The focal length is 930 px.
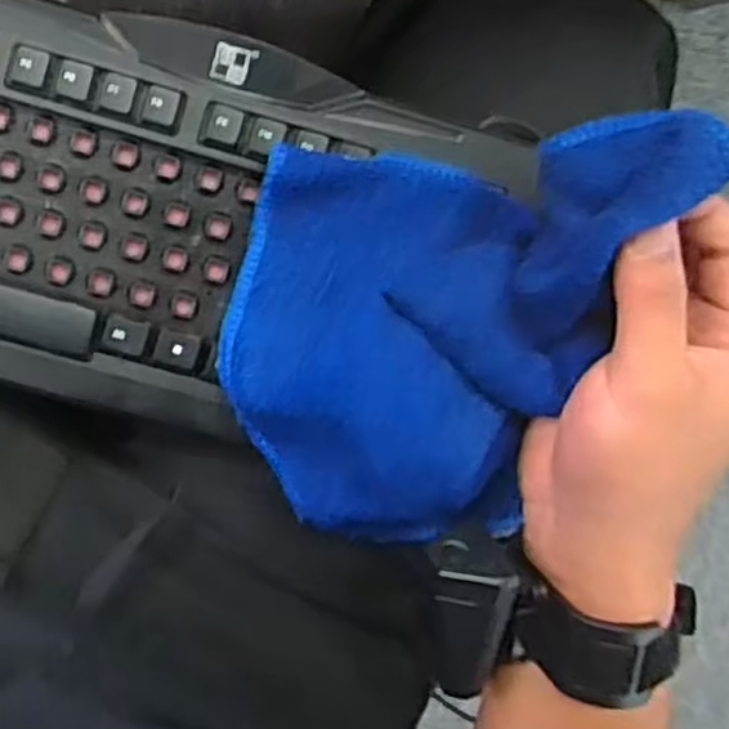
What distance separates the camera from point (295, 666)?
0.466 m

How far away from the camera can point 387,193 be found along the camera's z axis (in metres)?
0.387

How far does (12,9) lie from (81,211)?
90mm

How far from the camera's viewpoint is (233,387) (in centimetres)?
40.0

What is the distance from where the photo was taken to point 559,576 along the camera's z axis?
378 mm

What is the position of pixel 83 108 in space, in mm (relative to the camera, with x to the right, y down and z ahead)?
(-120, -109, 375)

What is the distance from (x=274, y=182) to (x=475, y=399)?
12.0cm

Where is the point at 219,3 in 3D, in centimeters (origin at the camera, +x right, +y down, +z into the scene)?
(-14.9, -37.5, 91.9)

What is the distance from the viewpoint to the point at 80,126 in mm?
382

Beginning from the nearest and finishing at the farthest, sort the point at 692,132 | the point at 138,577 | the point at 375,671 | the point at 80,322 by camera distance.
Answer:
the point at 692,132, the point at 80,322, the point at 138,577, the point at 375,671

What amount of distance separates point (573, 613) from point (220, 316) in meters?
0.182

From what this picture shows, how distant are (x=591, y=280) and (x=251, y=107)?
0.518ft

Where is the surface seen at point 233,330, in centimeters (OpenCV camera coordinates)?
(-5.8, -1.6, 40.2)

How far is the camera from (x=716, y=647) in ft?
3.966

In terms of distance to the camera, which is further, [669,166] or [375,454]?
[375,454]

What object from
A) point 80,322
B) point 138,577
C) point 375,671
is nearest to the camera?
point 80,322

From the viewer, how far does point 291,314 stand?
0.393 meters

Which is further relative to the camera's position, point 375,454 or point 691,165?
point 375,454

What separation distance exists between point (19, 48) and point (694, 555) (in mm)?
1033

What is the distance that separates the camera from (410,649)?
486mm

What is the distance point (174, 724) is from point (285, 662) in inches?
2.78

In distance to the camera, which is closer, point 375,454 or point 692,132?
point 692,132

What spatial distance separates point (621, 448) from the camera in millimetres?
337
